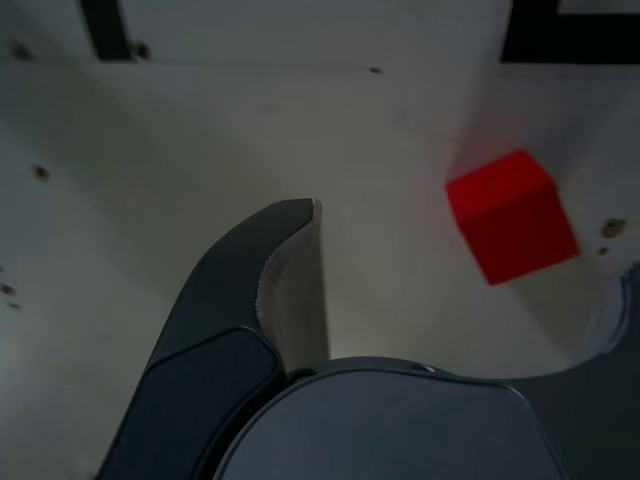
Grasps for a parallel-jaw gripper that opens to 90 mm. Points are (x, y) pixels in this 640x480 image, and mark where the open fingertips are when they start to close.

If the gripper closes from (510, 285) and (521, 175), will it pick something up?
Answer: No

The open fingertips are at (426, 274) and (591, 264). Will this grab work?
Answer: No

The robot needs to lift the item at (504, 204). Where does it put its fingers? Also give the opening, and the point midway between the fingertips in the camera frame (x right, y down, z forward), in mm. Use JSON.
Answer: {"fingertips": [[441, 233], [569, 178]], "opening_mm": 63, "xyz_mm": [91, -16, 193]}

